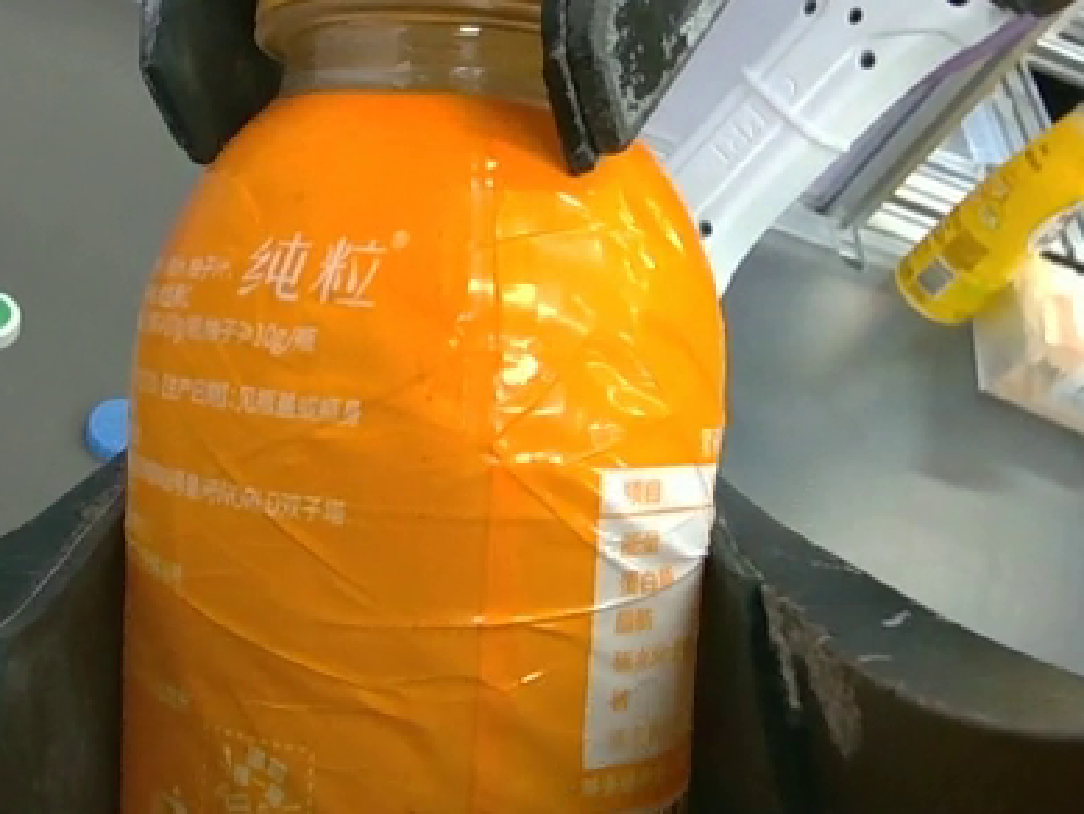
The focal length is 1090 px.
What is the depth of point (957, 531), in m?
0.723
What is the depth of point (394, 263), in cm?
9.4
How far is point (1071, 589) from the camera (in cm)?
72.4
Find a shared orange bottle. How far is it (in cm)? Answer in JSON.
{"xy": [427, 361], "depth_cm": 9.1}
